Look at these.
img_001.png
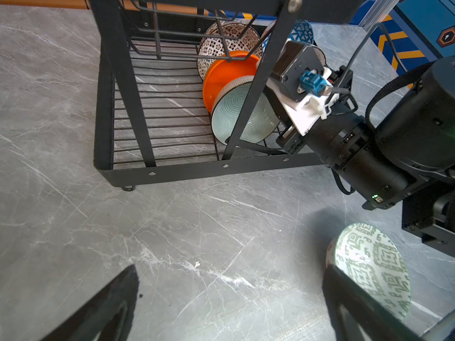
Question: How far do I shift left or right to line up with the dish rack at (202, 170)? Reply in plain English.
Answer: Approximately 38 mm to the left.

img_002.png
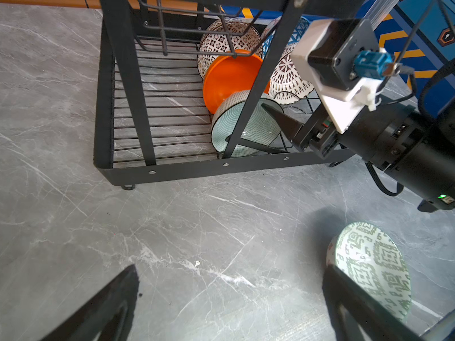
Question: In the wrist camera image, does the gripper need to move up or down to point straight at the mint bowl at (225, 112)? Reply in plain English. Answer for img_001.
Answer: Up in the wrist-cam view.

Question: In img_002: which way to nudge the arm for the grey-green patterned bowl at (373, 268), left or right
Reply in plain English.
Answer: Right.

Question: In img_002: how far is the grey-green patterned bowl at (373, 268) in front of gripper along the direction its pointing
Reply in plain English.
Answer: Approximately 136 mm.

